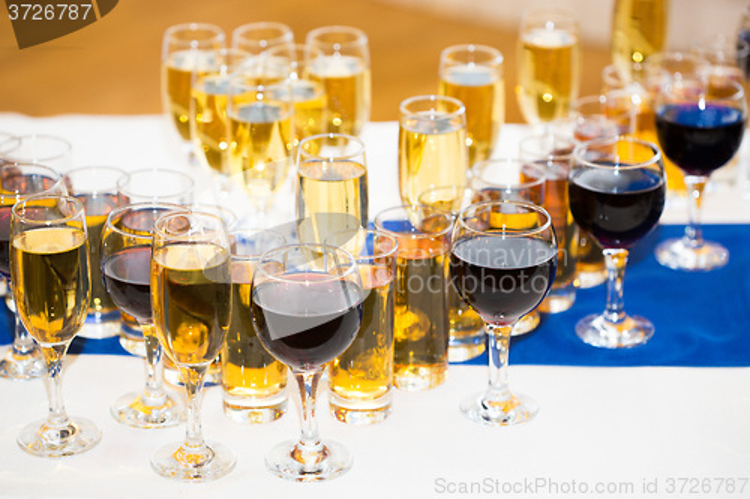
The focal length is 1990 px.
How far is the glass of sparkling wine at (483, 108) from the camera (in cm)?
172.9
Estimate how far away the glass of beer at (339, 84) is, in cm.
177.4
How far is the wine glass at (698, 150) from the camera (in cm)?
169.0
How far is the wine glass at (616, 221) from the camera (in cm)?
154.6
